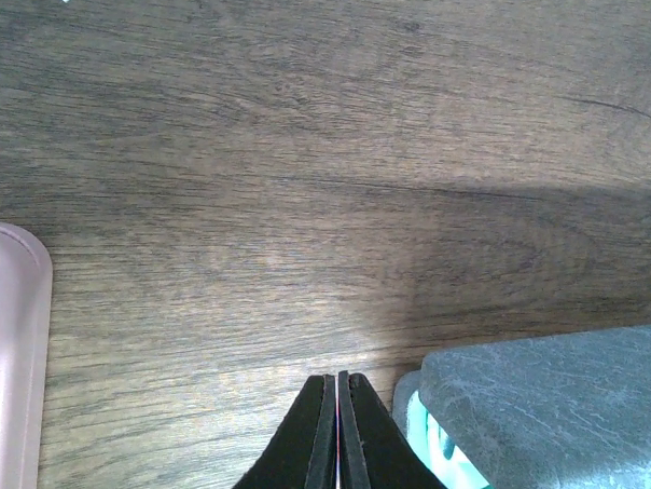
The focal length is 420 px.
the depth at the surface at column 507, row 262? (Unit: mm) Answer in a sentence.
The distance between the lens and the surface at column 507, row 262 is 179 mm.
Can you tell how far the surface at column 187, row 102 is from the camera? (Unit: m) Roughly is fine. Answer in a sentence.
Relative to the camera, the surface at column 187, row 102 sits at a depth of 0.14 m.
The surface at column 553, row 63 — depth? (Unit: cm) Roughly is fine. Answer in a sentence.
The surface at column 553, row 63 appears at a camera distance of 18 cm.
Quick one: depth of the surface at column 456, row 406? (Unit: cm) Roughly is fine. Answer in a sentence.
The surface at column 456, row 406 appears at a camera distance of 12 cm.
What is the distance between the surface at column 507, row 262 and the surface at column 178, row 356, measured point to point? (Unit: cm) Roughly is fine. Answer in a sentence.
Going straight from the surface at column 507, row 262 to the surface at column 178, row 356 covers 14 cm.
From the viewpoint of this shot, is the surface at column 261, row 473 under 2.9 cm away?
No
